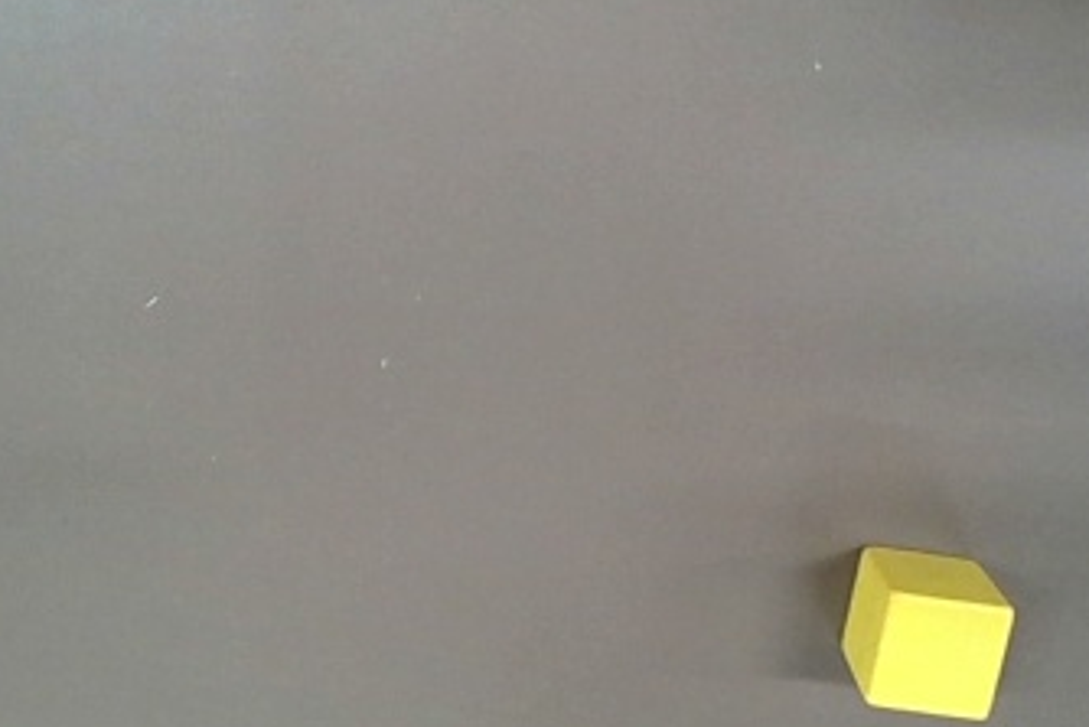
Input: depth of the block
Tell me briefly.
Output: Maybe 491 millimetres.
Input: Judging by the image, how wide do you think the block is? Tell me briefly.
Output: About 64 millimetres across.
